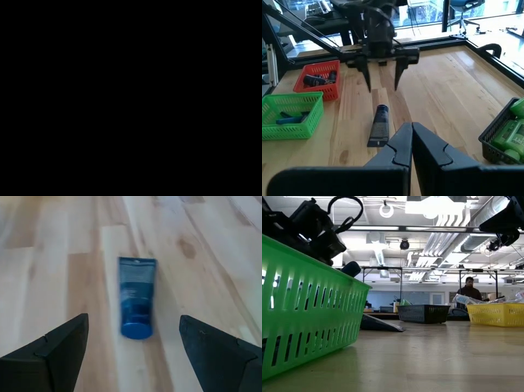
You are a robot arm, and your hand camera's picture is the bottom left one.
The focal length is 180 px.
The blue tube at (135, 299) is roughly 31 mm across.
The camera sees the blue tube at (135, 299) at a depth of 160 mm.
